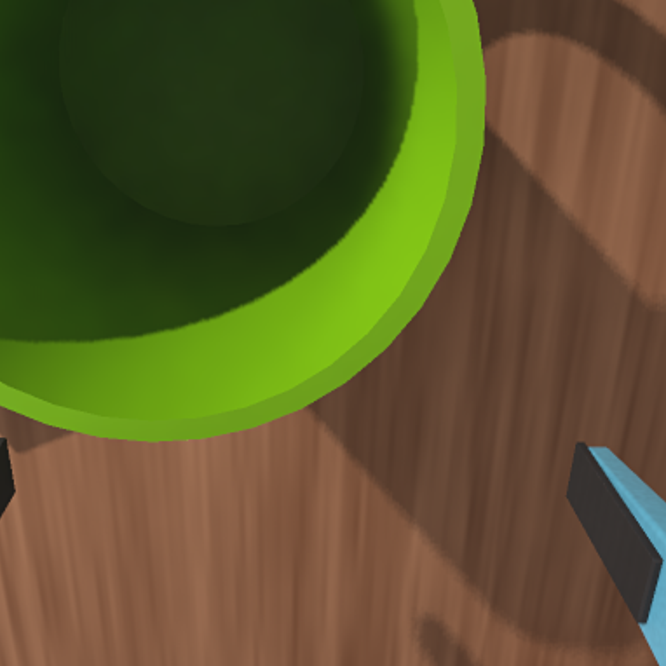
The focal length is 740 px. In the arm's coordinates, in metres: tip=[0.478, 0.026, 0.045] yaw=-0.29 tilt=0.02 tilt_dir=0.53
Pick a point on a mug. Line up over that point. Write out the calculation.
Mug: at (133, 149)
Where the gripper would land: (286, 286)
Error right in the image ~ -0.036 m
Error up in the image ~ 0.035 m
Image right, in the arm's axes = (cos(yaw), sin(yaw)) = (cos(-0.29), sin(-0.29)) = (0.958, -0.286)
Image up, in the arm's axes = (-sin(yaw), cos(yaw)) = (0.286, 0.958)
Move = error right * image right + error up * image up = -0.036 * (0.958, -0.286) + 0.035 * (0.286, 0.958) = (-0.024, 0.044) m
Target = tip + move = (0.478, 0.026) + (-0.024, 0.044) = (0.454, 0.070) m
Length of the move = sqrt((-0.024)**2 + 0.044**2) = 0.050 m
Lined up before the move (within 0.02 m)? 0.050 >= 0.02, so no
